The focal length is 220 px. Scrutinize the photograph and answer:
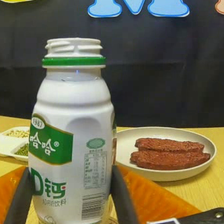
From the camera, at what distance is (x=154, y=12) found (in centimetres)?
68.7

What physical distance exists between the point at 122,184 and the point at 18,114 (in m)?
0.77

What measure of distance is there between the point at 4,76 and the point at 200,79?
0.73m

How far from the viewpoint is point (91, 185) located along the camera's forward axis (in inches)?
4.80

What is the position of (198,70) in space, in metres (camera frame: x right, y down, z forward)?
(0.311, -0.156, 0.726)

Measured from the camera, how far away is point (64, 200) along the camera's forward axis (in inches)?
4.71

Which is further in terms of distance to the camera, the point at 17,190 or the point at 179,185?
the point at 179,185

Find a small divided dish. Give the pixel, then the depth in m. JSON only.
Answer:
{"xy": [7, 143], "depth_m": 0.395}

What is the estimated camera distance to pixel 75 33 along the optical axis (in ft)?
2.35

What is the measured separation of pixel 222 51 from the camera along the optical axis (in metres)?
0.71

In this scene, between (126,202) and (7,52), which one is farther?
(7,52)

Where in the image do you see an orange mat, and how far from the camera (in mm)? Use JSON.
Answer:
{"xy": [159, 200], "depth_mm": 110}

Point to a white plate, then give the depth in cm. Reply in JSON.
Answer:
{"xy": [166, 152], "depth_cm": 32.6}

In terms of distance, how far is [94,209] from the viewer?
5.08 inches

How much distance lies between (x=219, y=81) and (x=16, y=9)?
831mm

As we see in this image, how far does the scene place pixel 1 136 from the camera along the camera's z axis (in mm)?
429

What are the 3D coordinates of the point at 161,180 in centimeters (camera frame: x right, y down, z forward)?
(6.8, 10.4, 27.6)

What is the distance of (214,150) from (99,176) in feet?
0.83

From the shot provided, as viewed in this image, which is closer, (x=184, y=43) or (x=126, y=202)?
(x=126, y=202)

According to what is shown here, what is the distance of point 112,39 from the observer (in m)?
0.71
